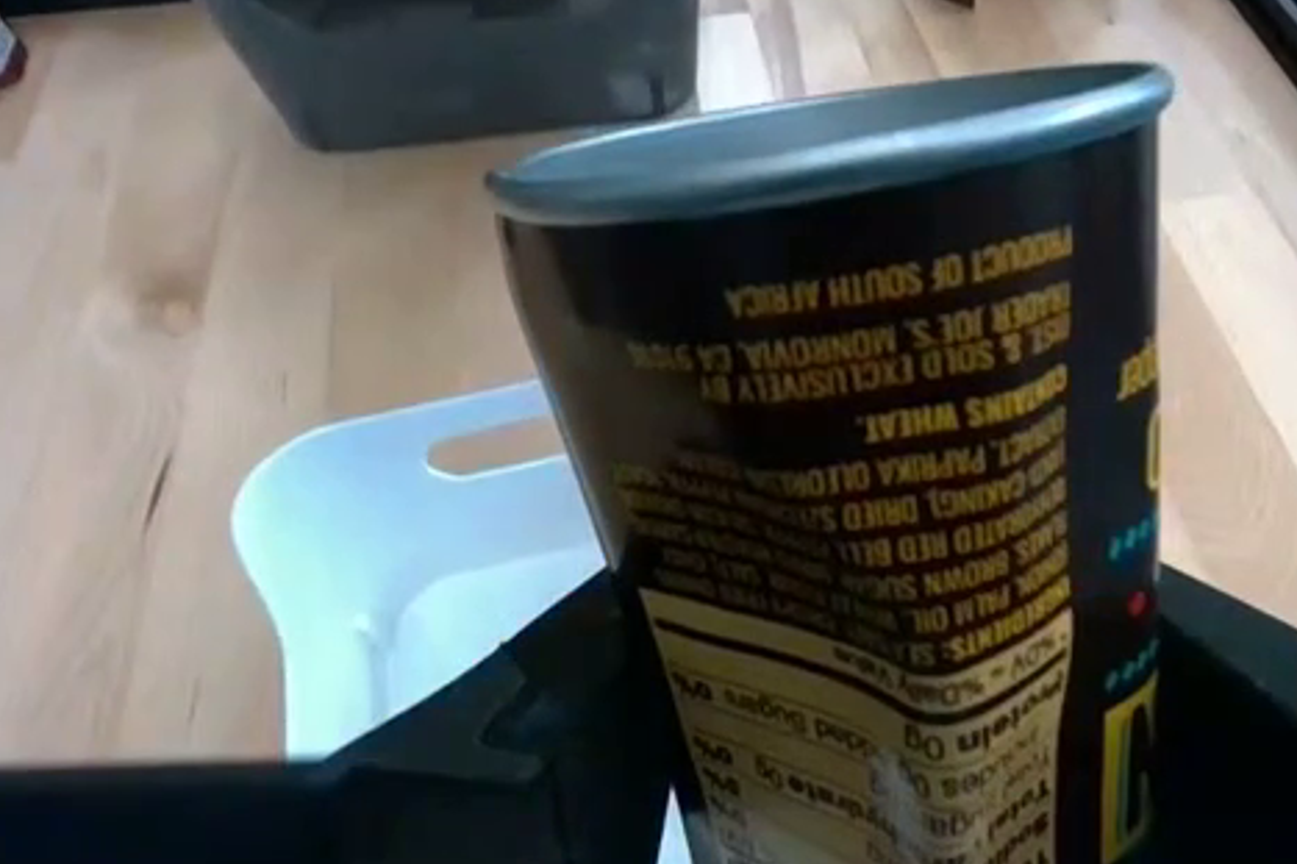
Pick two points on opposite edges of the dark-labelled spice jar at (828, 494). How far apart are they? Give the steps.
True span ≈ 4.3 cm
Opposite edges: (581, 494), (1156, 494)
Span in the image = 1156 − 581 = 575 px
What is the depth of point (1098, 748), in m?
0.071
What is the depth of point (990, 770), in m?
0.066
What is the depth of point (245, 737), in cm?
25.8
